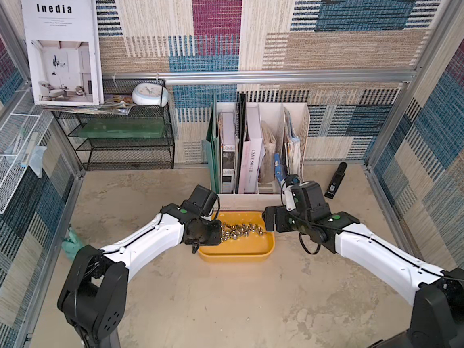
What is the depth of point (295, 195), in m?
0.697
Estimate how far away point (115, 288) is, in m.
0.466
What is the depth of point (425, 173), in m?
0.958
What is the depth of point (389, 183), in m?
1.158
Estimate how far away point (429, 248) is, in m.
0.951
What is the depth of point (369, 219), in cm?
107.4
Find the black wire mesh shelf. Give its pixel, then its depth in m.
(122, 133), 0.955 m
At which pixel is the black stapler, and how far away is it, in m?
(338, 176), 1.133 m
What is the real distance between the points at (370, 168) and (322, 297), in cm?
64.8
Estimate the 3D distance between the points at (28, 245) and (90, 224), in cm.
19.6
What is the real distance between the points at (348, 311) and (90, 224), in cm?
86.8
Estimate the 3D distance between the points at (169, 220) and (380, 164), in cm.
97.0
